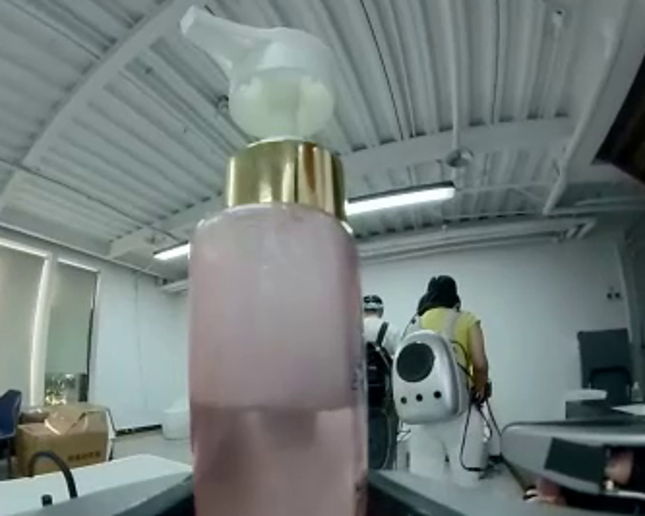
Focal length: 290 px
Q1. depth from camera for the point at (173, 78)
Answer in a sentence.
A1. It's 5.9ft away.

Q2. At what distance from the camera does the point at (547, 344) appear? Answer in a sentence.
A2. The point at (547, 344) sits about 10.1ft away.

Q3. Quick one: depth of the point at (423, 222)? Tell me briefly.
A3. Roughly 12.9ft from the viewpoint.

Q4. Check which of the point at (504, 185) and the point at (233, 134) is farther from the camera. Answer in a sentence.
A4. The point at (504, 185) is further.

